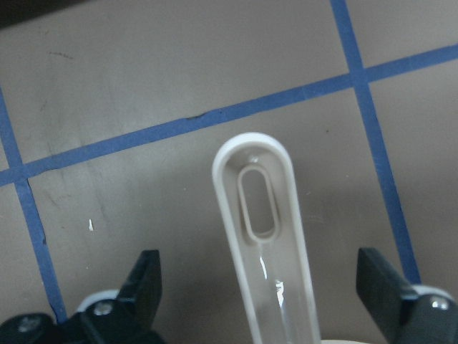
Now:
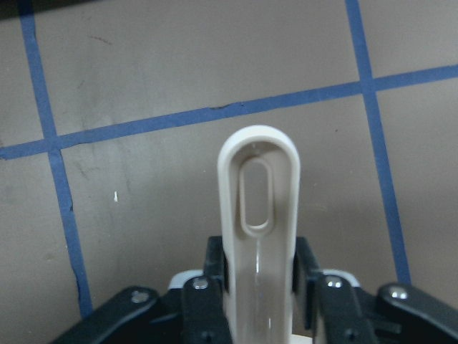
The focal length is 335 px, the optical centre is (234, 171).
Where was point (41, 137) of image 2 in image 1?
[7, 167]
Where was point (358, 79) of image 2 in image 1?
[347, 71]
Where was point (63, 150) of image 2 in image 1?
[30, 179]
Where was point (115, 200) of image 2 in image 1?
[90, 228]
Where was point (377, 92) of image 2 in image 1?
[370, 84]
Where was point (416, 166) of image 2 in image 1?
[422, 163]
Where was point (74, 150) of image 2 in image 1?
[41, 178]
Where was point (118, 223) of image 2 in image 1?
[96, 253]
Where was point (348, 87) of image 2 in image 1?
[337, 80]
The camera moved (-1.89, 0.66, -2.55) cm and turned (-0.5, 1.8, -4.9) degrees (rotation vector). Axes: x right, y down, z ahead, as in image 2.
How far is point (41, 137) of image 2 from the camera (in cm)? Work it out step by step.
Same point in image 1: (7, 167)
Lens distortion: small
With the camera's turn undone = (7, 167) rotated by (0.5, -1.8, 4.9) degrees = (-7, 144)
Parallax in x = -7 − 41 = -48 px
Pixels from centre = -7 − 234 = -241 px
Depth = (focal length × move right − pixels from centre × move ahead) / parallax = (335 × (-1.89) − (-241) × (-2.55)) / (-48) = (-633.15 − 614.55) / (-48) = -1247.7 / (-48) = 26.0 cm
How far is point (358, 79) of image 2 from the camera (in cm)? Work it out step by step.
Same point in image 1: (347, 71)
Lens distortion: small
With the camera's turn undone = (347, 71) rotated by (0.5, -1.8, 4.9) degrees = (344, 78)
Parallax in x = 344 − 358 = -14 px
Pixels from centre = 344 − 234 = 110 px
Depth = (focal length × move right − pixels from centre × move ahead) / parallax = (335 × (-1.89) − 110 × (-2.55)) / (-14) = (-633.15 − (-280.5)) / (-14) = -352.65 / (-14) = 25.2 cm
